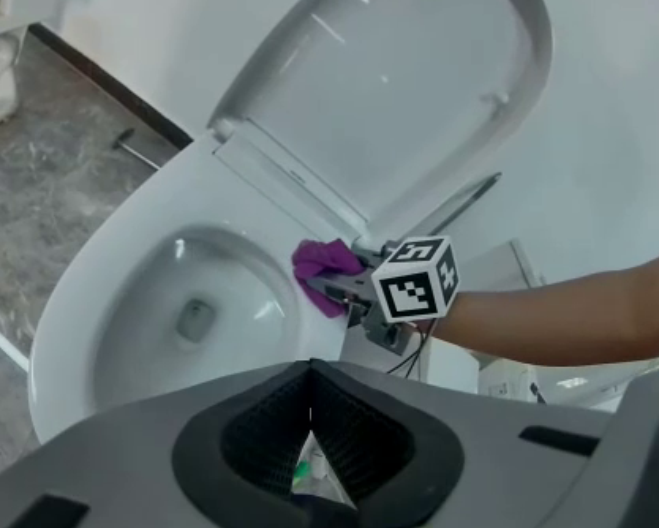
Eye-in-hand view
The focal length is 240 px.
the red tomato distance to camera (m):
Not in this picture
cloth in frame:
Yes
